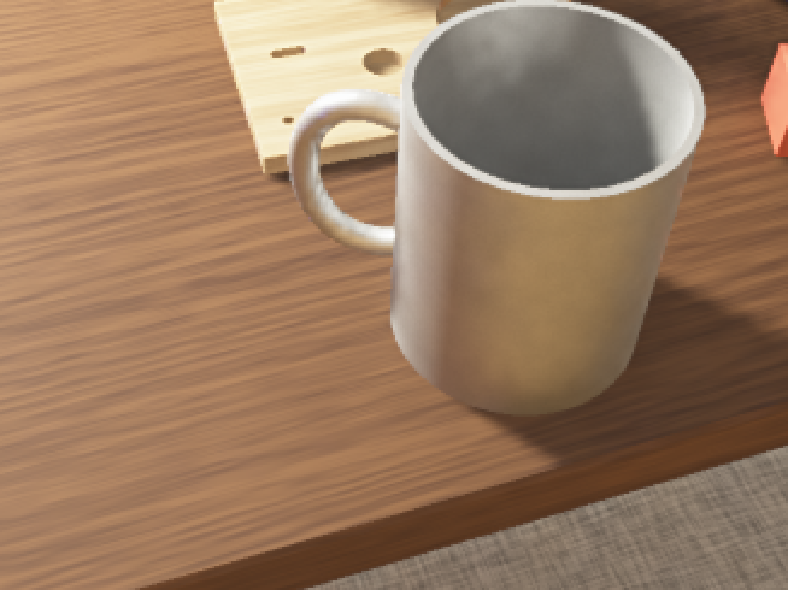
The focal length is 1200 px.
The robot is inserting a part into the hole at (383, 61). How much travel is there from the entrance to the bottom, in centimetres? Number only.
0.7
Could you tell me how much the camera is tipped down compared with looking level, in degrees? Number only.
50
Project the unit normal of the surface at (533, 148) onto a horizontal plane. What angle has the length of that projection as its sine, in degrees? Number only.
90
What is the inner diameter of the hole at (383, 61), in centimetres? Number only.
1.7
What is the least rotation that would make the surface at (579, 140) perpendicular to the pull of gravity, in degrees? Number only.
90
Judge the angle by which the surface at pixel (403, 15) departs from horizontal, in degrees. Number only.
0
